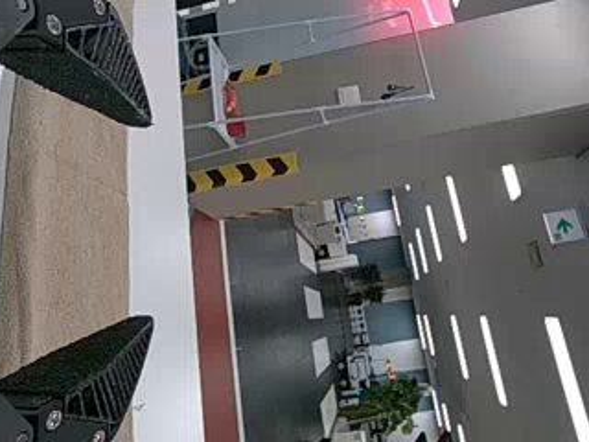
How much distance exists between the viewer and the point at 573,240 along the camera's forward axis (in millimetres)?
2739

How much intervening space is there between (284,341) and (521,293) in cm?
270.3

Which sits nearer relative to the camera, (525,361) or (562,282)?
(562,282)

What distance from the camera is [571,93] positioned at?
2054 mm

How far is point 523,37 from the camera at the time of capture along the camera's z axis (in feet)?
7.16

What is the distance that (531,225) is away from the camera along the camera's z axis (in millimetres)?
3695

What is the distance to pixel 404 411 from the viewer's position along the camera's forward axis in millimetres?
8102

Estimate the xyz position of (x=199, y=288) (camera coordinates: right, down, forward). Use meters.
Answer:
(-0.632, 0.450, 2.698)

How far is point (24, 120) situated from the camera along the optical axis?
0.35m

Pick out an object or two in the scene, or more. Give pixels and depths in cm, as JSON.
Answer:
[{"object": "towel", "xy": [69, 221], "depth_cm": 37.6}]

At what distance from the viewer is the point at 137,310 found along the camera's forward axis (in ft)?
1.62

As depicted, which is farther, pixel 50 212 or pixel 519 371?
pixel 519 371

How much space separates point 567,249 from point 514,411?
319.4cm

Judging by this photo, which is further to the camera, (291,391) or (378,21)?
(291,391)

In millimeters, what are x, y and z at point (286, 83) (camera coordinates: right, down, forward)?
(-49, -834, 2425)

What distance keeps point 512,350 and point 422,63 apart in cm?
420.9

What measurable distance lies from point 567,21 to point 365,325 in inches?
345.67

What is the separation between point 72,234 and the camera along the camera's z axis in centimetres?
37.9
